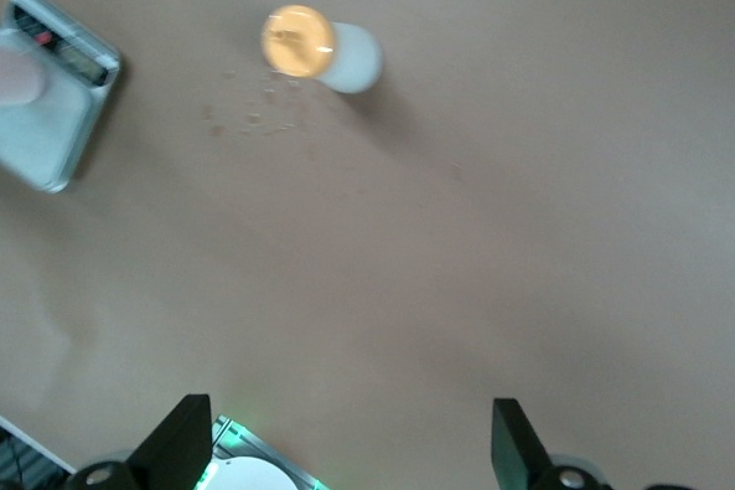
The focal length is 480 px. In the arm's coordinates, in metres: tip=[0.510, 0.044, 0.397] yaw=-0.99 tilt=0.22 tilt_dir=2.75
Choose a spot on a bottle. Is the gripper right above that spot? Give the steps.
Bottle: at (325, 51)
Going straight down, the gripper lands at: (436, 203)
Offset right in the picture: about -0.076 m
Offset up in the picture: about 0.145 m
Picture right, in the arm's axes = (cos(yaw), sin(yaw)) = (cos(-0.99), sin(-0.99)) = (0.549, -0.836)
Picture up, in the arm's axes = (-sin(yaw), cos(yaw)) = (0.836, 0.549)
Move = offset right * picture right + offset up * picture up = -0.076 * (0.549, -0.836) + 0.145 * (0.836, 0.549) = (0.079, 0.143) m
Target = tip + move = (0.510, 0.044) + (0.079, 0.143) = (0.589, 0.187) m
Distance to move = sqrt(0.079^2 + 0.143^2) = 0.163 m
Lined up (within 0.02 m)? 0.163 >= 0.02, so no
